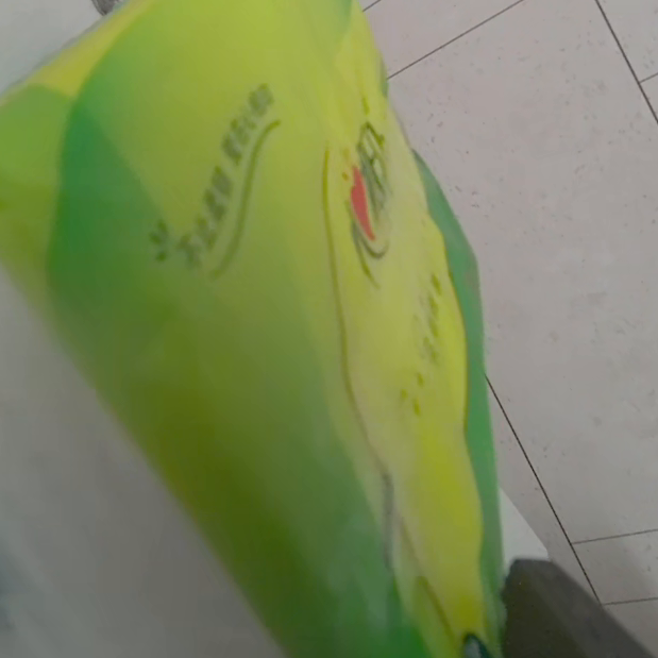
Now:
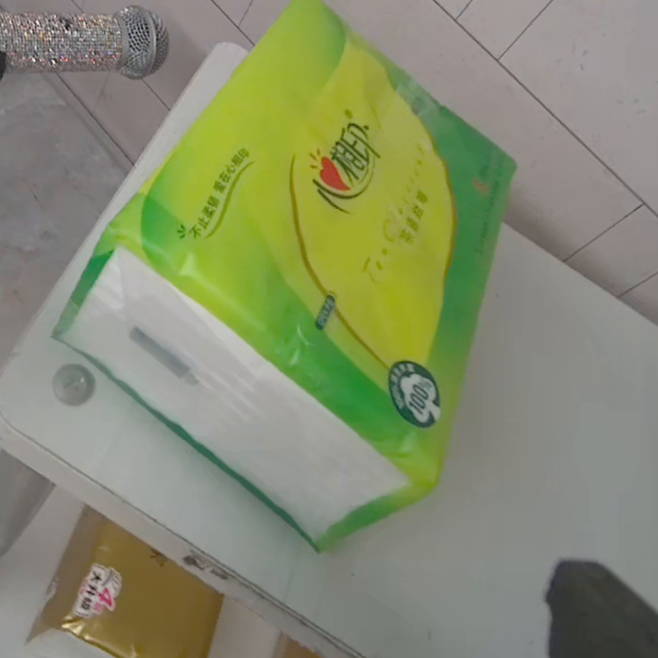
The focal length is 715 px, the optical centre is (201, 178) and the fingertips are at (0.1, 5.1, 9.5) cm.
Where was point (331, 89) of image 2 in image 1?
[348, 50]
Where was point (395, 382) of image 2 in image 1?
out of view
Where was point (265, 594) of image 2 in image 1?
out of view
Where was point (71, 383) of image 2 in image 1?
out of view
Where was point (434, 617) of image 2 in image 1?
out of view
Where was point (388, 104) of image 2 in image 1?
[387, 113]
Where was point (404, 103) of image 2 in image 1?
[394, 121]
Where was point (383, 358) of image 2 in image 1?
[451, 627]
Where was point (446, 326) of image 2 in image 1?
[490, 545]
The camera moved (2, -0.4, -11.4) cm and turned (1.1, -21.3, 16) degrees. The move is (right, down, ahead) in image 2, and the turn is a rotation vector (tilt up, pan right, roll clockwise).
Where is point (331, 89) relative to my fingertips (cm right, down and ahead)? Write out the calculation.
Match in image 1: (348, 50)
Lens distortion: small
Corrected for the turn = (348, 50) rotated by (-1.1, 21.3, -16) degrees = (609, -36)
Parallax in x = 609 - 331 = 278 px
Pixels from centre = 609 - 201 = 408 px
Depth = (focal length * move right - pixels from centre * move ahead) / parallax = (715 * 2 - 408 * (-11.4)) / 278 = (1430 - (-4651.2)) / 278 = 6081.2 / 278 = 21.9 cm
Right of the camera: about 4.0 cm
Down from the camera: about -2.5 cm
Offset = (right, down, depth) - fingertips = (4.0, -2.5, 21.9) - (0.1, 5.1, 9.5) = (3.9, -7.6, 12.4) cm
If I closed now, would that point be between the fingertips? no
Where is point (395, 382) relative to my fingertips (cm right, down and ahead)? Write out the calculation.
Match in image 1: out of view, so can't triangulate
Depth by eye: about 17.4 cm
Right of the camera: about 4.7 cm
Down from the camera: about 4.6 cm
Offset = (right, down, depth) - fingertips = (4.7, 4.6, 17.4) - (0.1, 5.1, 9.5) = (4.6, -0.5, 7.9) cm
If I closed now, would that point be between the fingertips? no
